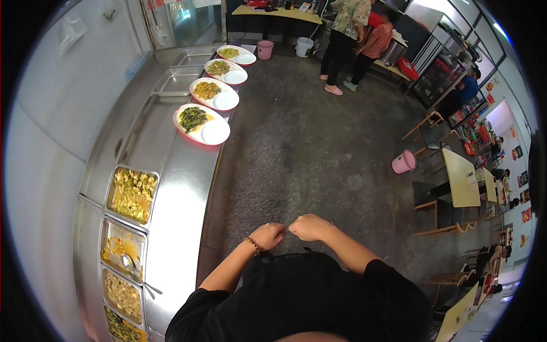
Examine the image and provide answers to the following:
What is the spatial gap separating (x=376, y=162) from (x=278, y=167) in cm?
118.7

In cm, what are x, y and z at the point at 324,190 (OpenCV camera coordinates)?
(47.5, 16.5, 159.8)

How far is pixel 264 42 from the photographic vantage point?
194.8cm

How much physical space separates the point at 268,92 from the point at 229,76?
3.789 ft

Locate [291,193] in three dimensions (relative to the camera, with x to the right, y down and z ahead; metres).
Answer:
(0.150, 0.178, 1.543)

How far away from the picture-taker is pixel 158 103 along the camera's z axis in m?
0.888

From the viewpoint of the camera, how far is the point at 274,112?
1.826 meters

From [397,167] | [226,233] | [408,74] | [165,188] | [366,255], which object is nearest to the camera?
[366,255]

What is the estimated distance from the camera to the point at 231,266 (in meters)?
0.410

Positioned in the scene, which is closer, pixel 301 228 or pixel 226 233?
pixel 301 228

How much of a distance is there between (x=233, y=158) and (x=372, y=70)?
264.3 cm

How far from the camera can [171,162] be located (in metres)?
0.704

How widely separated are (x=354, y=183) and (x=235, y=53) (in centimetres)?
158.3

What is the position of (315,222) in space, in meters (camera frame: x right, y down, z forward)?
(0.115, 0.139, 0.473)

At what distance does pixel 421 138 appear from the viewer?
1.696 m

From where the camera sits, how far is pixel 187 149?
72.9 cm

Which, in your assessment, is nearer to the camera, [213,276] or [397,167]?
[213,276]

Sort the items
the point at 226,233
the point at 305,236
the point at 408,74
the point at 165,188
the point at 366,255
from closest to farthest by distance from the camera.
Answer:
1. the point at 366,255
2. the point at 305,236
3. the point at 165,188
4. the point at 226,233
5. the point at 408,74

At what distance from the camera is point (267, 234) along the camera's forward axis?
0.486 metres

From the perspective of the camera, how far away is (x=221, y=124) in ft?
2.541

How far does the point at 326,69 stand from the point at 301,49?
0.677 meters

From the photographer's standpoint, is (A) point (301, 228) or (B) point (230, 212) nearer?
(A) point (301, 228)

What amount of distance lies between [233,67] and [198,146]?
1.924 feet
